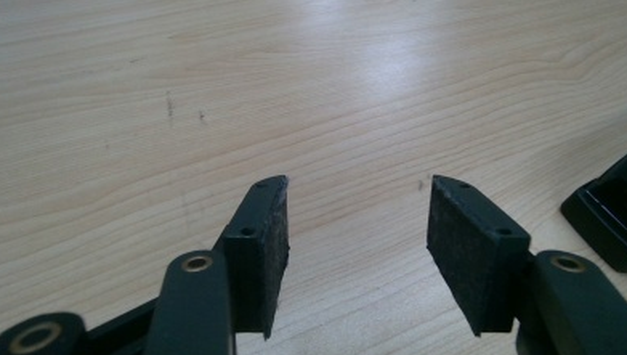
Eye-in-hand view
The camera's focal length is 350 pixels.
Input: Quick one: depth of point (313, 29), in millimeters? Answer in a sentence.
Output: From the viewpoint of this photo, point (313, 29) is 322mm away.
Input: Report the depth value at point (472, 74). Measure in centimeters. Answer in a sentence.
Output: Point (472, 74) is at a depth of 27.5cm.
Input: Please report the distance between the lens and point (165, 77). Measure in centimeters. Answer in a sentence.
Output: Looking through the camera, point (165, 77) is about 28.0cm away.
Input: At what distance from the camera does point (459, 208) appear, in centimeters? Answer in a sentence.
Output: The camera sees point (459, 208) at a depth of 8.4cm.
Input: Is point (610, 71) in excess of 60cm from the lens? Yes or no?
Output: No.
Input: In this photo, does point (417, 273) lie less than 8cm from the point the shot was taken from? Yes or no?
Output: No.
